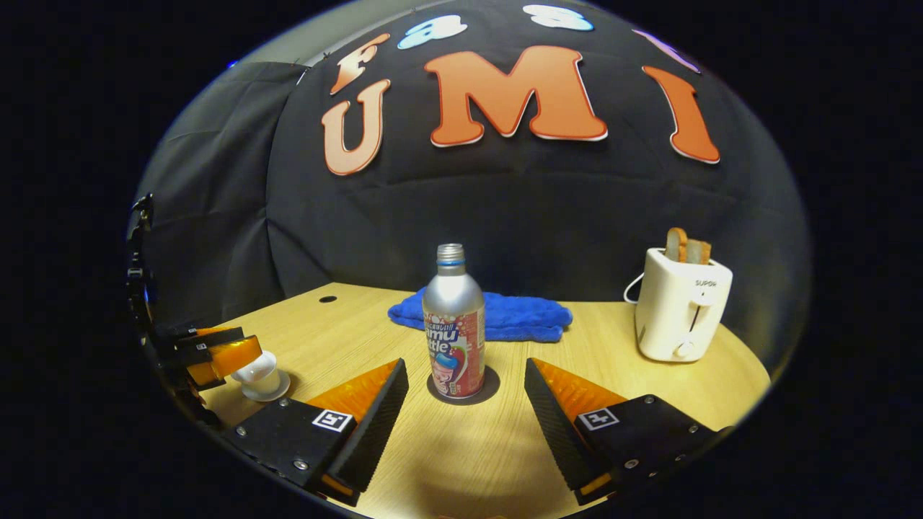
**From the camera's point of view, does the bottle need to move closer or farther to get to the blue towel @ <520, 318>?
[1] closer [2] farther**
2

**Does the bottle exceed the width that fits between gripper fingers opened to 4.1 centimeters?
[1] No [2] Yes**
2

